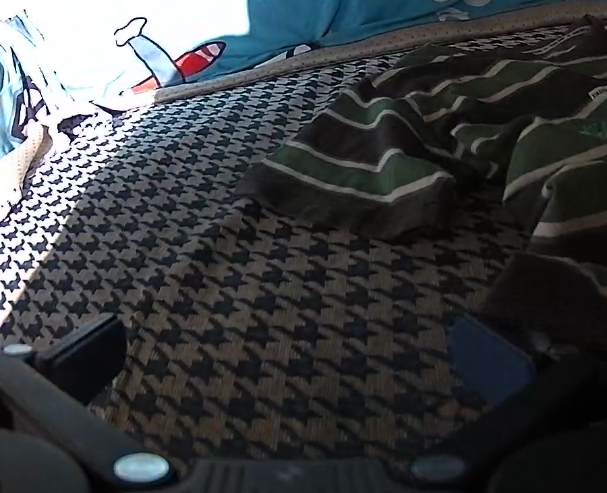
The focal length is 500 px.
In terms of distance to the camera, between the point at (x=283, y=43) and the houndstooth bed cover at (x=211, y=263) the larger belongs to the point at (x=283, y=43).
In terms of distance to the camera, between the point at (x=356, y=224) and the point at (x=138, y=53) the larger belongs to the point at (x=138, y=53).
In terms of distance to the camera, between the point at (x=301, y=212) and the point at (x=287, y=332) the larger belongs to the point at (x=301, y=212).
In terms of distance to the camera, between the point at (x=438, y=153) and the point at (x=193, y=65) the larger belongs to the point at (x=193, y=65).
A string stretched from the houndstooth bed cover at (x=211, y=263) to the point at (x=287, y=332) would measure 8.1 centimeters.
